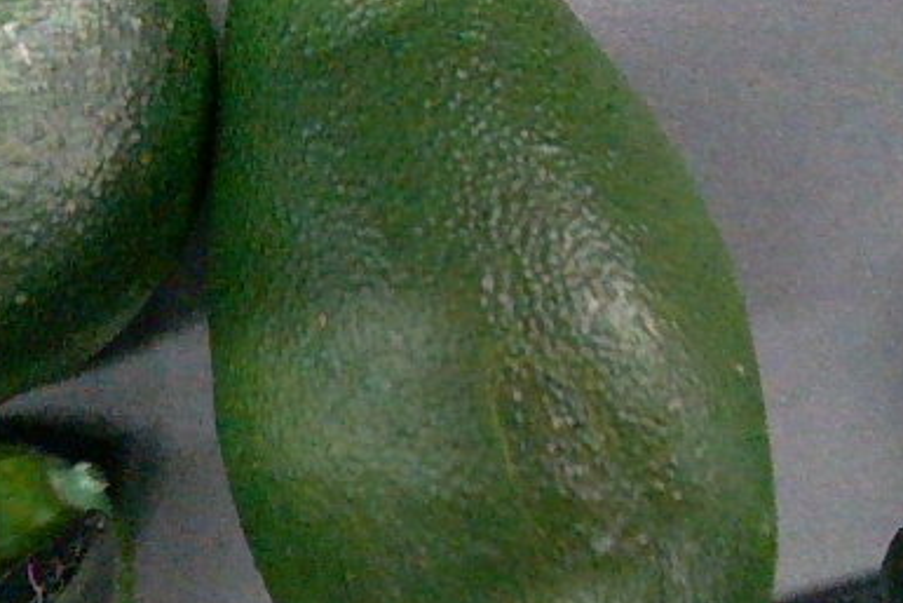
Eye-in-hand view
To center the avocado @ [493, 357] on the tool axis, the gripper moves 0.2cm left and 3.2cm up.
